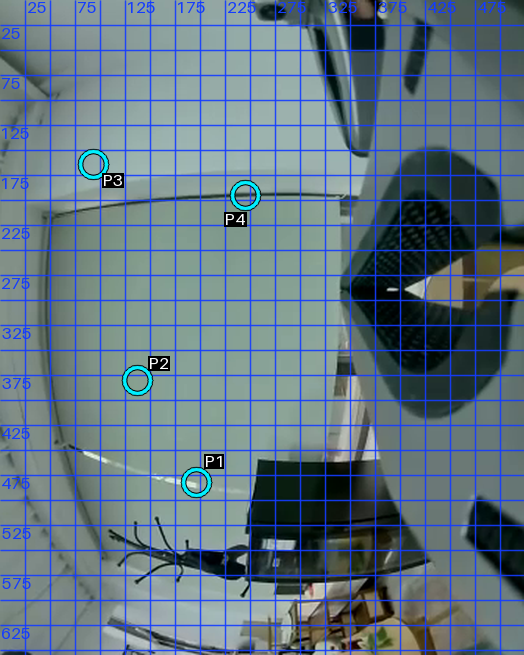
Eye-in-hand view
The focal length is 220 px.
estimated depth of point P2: 1.183 metres
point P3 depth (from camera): 0.792 metres
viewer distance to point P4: 1.013 metres
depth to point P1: 1.287 metres
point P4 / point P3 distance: 0.886 metres
